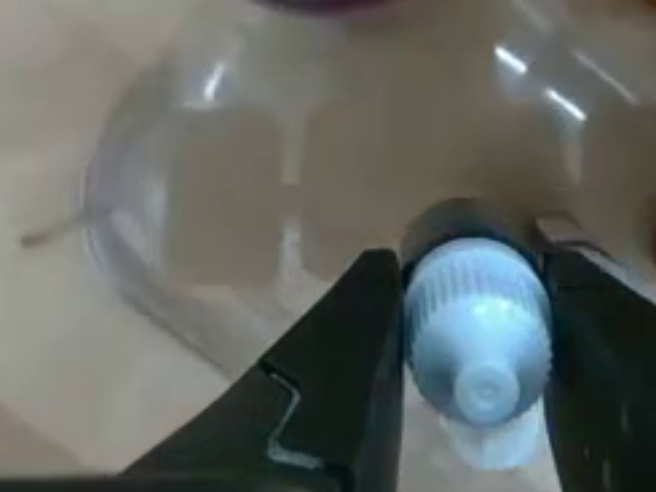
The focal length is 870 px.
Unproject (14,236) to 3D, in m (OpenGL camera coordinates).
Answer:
(-0.062, 0.002, -0.180)

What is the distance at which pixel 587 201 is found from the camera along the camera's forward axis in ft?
0.56

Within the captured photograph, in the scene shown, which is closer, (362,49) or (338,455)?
(338,455)

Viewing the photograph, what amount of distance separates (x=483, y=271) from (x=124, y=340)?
10.4cm

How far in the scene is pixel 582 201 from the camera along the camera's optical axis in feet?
0.56

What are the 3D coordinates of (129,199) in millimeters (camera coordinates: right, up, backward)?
(-39, 10, -177)

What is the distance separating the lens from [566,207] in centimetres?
17.0

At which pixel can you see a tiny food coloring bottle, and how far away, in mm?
(477, 330), 93 mm

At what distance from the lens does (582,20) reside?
163 millimetres

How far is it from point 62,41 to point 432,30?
0.07m

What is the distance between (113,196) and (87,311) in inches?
0.96

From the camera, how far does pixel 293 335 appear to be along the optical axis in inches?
3.24

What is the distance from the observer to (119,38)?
17.0 centimetres

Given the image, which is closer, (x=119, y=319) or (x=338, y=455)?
(x=338, y=455)

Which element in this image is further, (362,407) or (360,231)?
(360,231)

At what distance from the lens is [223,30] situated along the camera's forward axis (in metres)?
0.17

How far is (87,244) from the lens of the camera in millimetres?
180
